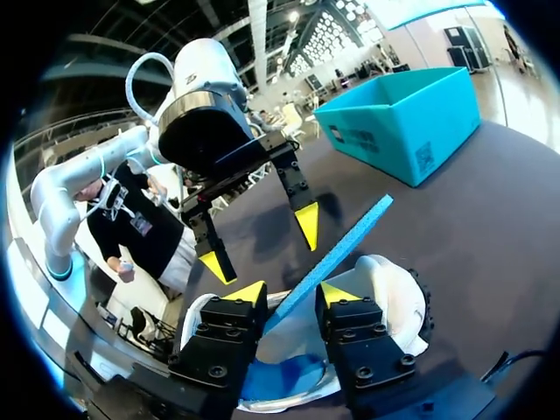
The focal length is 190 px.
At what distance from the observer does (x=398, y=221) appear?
237 millimetres

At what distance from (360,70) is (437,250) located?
7393mm

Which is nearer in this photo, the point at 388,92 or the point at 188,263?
the point at 388,92

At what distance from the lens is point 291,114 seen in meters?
2.509

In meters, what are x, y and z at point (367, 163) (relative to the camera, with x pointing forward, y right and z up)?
(0.384, 0.172, 0.119)

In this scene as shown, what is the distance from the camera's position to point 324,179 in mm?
459

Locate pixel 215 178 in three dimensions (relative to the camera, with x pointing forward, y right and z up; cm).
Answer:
(17.5, -7.8, 3.7)

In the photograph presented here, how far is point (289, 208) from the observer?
45.8cm

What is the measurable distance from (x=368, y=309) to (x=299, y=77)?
7.300 metres

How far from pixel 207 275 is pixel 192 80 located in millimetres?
477

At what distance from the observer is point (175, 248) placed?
2.868ft

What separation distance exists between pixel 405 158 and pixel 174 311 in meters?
2.928

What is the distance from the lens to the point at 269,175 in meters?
0.779

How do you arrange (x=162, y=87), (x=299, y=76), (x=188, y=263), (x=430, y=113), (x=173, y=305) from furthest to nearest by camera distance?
(x=299, y=76) > (x=162, y=87) > (x=173, y=305) > (x=188, y=263) > (x=430, y=113)

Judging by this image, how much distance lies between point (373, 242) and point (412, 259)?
0.067 meters

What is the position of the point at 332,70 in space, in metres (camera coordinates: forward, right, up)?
(5.066, 1.443, 5.265)

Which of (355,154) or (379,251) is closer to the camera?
(379,251)

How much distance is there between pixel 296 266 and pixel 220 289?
8.20 inches

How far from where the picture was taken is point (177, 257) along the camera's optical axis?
86.7 cm

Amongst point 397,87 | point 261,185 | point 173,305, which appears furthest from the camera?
point 173,305

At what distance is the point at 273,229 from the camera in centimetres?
43.3

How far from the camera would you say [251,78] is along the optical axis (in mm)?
5382

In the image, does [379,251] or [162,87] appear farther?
[162,87]
